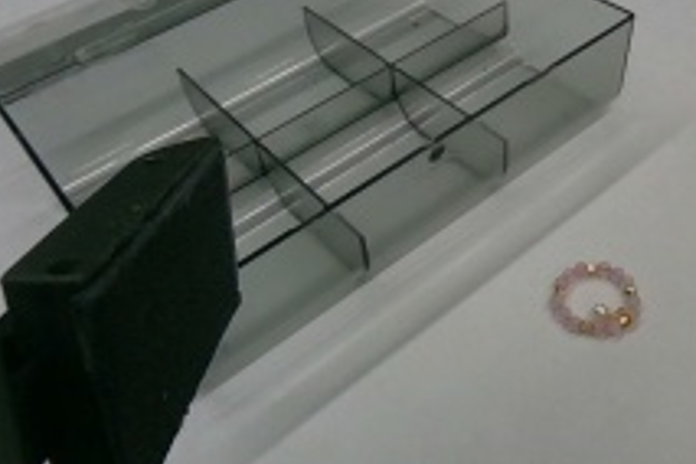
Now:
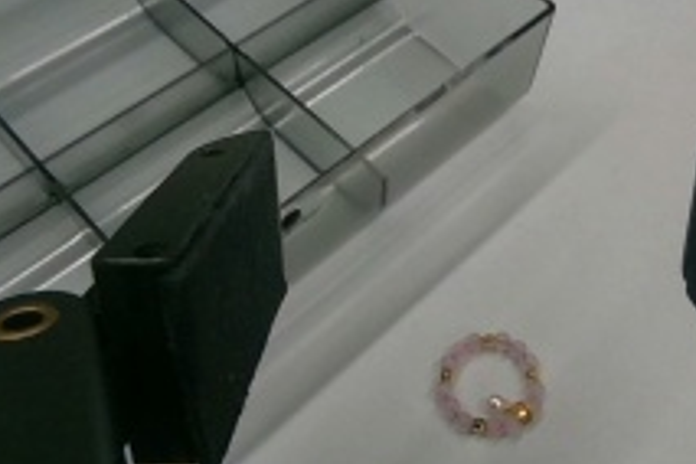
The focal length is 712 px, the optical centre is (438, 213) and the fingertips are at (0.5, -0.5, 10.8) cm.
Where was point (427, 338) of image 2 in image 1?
[544, 267]
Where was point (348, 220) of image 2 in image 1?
[473, 186]
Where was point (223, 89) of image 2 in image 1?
[381, 101]
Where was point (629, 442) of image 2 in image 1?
out of view
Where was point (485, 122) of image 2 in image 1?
[585, 122]
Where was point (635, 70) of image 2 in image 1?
out of view
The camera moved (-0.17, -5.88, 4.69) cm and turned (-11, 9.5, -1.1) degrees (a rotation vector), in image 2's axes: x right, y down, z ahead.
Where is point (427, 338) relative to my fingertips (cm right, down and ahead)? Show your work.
Match in image 1: (544, 267)
Lens distortion: small
Without the rotation = (544, 267) rotated by (11, -9.5, 1.1) degrees = (425, 131)
Parallax in y = 131 - 338 = -207 px
Pixels from centre = 131 - 213 = -82 px
Depth = (focal length * move down - pixels from centre * move ahead) / parallax = (712 * (-5.88) - (-82) * 4.69) / (-207) = (-4186.56 - (-384.58)) / (-207) = -3801.98 / (-207) = 18.4 cm
Right of the camera = (x - centre x) * depth / focal length = (427 - 438) * 18.4 / 712 = -0.3 cm
Down from the camera = (y - centre y) * depth / focal length = (338 - 213) * 18.4 / 712 = 3.2 cm
Offset = (right, down, depth) - fingertips = (-0.3, 3.2, 18.4) - (0.5, -0.5, 10.8) = (-0.8, 3.7, 7.6) cm
Between the fingers? no
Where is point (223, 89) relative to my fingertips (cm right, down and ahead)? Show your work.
Match in image 1: (381, 101)
Lens distortion: small
Without the rotation = (381, 101) rotated by (11, -9.5, 1.1) degrees = (257, -53)
Parallax in y = -53 - 89 = -142 px
Pixels from centre = -53 - 213 = -266 px
Depth = (focal length * move down - pixels from centre * move ahead) / parallax = (712 * (-5.88) - (-266) * 4.69) / (-142) = (-4186.56 - (-1247.54)) / (-142) = -2939.02 / (-142) = 20.7 cm
Right of the camera = (x - centre x) * depth / focal length = (223 - 438) * 20.7 / 712 = -6.3 cm
Down from the camera = (y - centre y) * depth / focal length = (89 - 213) * 20.7 / 712 = -3.6 cm
Offset = (right, down, depth) - fingertips = (-6.3, -3.6, 20.7) - (0.5, -0.5, 10.8) = (-6.8, -3.1, 9.9) cm
Between the fingers? no
